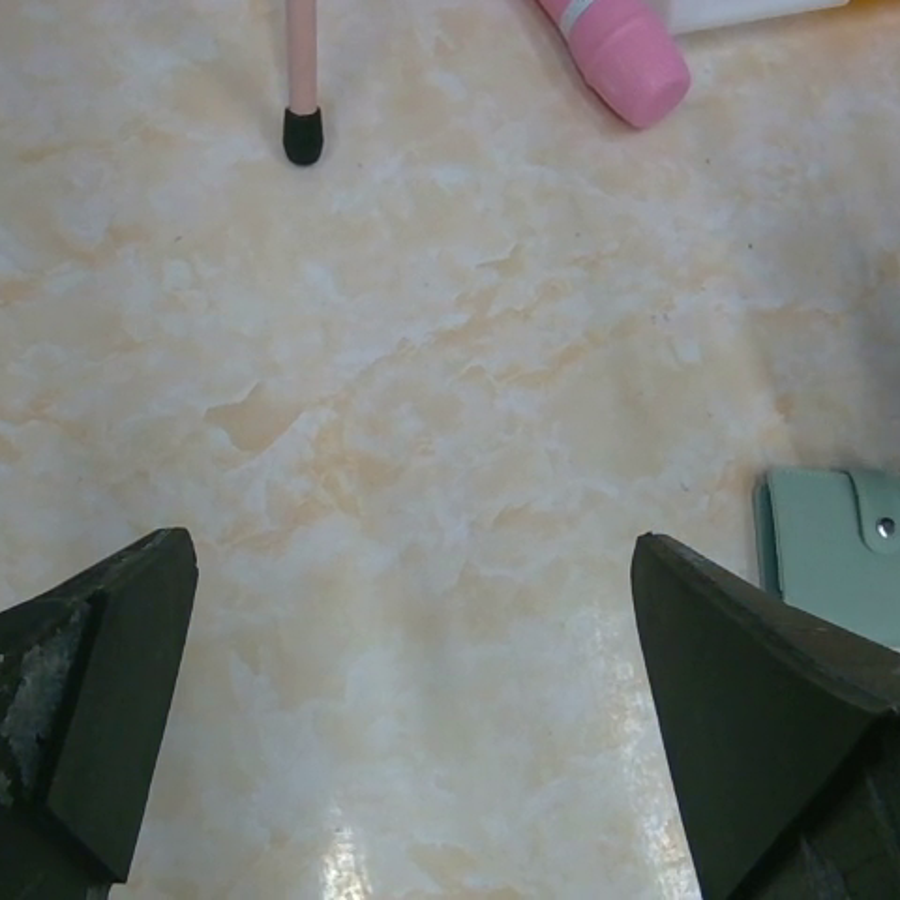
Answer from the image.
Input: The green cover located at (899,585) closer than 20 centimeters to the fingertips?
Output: No
